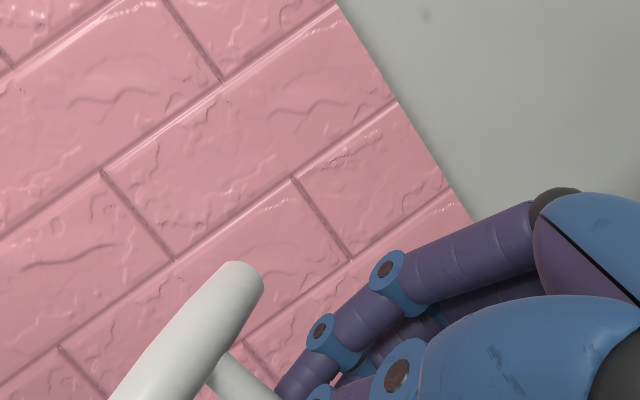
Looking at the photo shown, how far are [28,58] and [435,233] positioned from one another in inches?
11.78

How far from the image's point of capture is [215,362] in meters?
0.164

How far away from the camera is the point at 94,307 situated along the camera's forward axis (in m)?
0.366

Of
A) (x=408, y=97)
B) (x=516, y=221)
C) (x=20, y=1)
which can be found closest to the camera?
(x=516, y=221)

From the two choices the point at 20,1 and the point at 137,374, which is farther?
the point at 20,1

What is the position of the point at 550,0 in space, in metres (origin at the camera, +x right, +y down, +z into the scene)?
(0.170, -0.147, 0.394)

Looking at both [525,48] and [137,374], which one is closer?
[137,374]

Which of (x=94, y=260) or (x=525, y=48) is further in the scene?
(x=525, y=48)

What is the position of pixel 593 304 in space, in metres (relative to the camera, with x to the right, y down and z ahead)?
(0.043, 0.017, 0.085)

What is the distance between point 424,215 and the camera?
0.400 m

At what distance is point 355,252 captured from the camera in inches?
15.56

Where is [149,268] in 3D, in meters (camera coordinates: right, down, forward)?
(-0.117, 0.047, 0.367)

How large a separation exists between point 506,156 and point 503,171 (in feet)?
0.038

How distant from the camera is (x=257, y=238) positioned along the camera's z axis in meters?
0.378

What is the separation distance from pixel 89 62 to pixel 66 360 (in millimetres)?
203

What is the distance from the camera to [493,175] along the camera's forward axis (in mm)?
412

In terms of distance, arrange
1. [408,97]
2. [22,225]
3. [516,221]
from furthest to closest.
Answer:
[408,97], [22,225], [516,221]

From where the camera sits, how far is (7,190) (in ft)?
1.116

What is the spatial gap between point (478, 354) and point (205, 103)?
29.4cm

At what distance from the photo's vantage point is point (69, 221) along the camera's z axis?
1.151 ft

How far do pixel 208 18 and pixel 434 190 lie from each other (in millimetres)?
199

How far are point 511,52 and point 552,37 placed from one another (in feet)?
0.113

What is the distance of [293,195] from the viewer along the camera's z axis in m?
0.378
